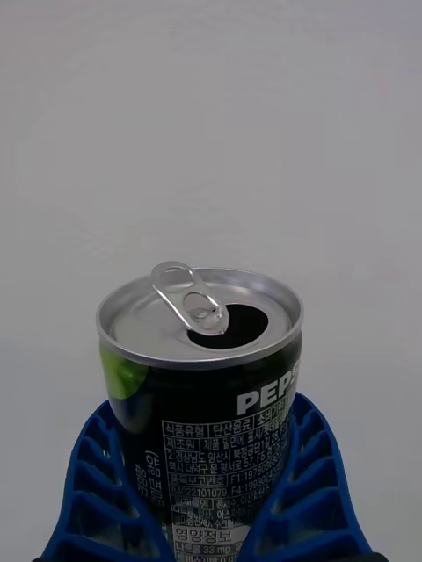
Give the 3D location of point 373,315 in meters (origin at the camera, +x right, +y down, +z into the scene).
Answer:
(0.102, 0.021, 0.215)

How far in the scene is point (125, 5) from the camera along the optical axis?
0.544 ft

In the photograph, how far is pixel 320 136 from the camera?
0.183 metres

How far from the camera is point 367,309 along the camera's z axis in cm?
21.4

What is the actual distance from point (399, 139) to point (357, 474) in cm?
23.5

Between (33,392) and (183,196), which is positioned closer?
(183,196)

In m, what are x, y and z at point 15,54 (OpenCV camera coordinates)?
(-0.098, -0.115, 0.173)

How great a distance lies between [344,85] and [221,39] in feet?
0.216

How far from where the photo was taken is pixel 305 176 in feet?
0.624

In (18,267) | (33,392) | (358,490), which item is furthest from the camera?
(358,490)

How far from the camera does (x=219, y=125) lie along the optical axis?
182 mm

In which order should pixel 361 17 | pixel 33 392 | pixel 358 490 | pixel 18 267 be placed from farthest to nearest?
1. pixel 358 490
2. pixel 33 392
3. pixel 18 267
4. pixel 361 17

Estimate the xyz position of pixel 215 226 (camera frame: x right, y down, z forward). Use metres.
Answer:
(0.003, -0.032, 0.200)

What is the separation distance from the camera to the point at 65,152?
0.186 m

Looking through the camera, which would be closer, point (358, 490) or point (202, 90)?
point (202, 90)

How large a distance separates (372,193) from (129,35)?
0.151 meters

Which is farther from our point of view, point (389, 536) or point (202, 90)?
point (389, 536)

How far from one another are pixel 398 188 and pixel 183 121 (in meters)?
0.123

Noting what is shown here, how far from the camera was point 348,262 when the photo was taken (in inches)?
8.03

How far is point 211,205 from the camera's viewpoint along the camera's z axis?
19.6 centimetres

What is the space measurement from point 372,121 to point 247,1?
86mm

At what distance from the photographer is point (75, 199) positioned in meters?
0.193

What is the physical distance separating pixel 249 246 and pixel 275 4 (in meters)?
0.119
